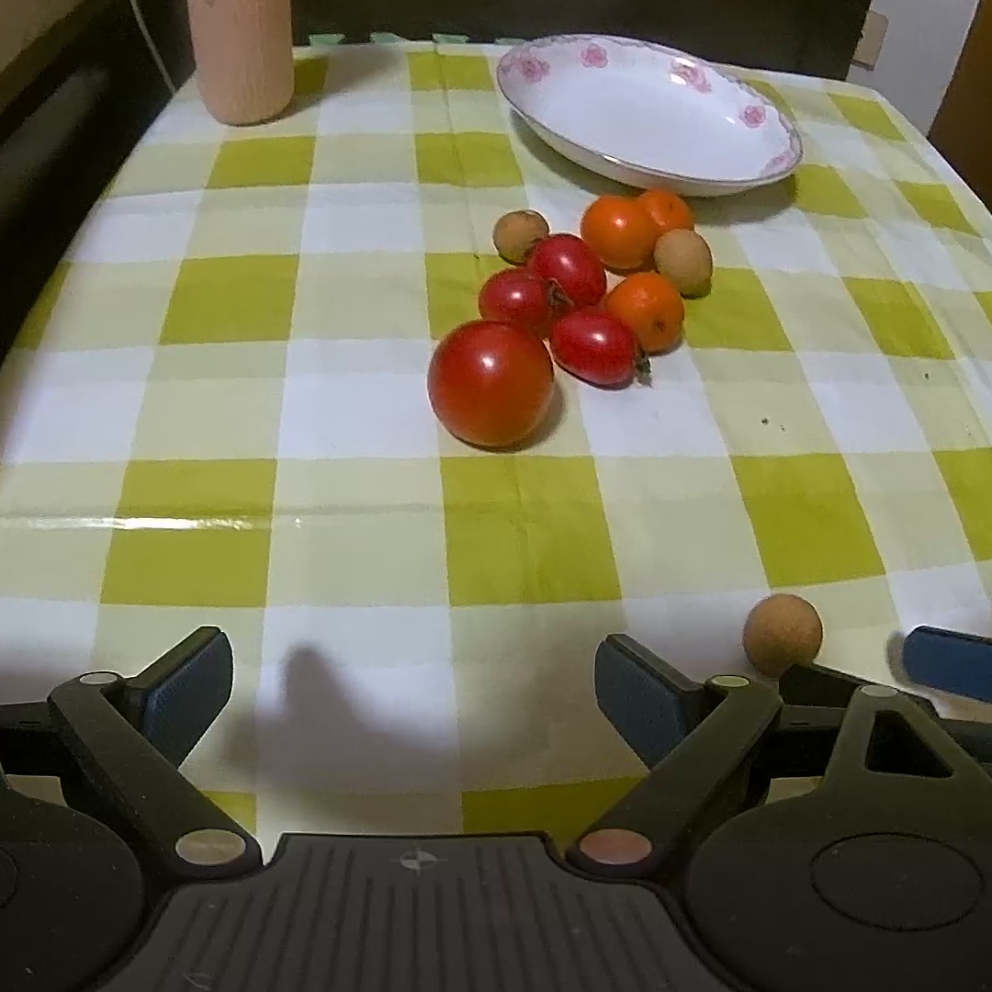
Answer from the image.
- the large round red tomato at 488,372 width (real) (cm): 4
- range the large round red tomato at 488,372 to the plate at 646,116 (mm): 271
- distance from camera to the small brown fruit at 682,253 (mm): 272
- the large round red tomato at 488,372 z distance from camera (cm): 21
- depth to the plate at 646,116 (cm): 36
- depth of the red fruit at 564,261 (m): 0.26
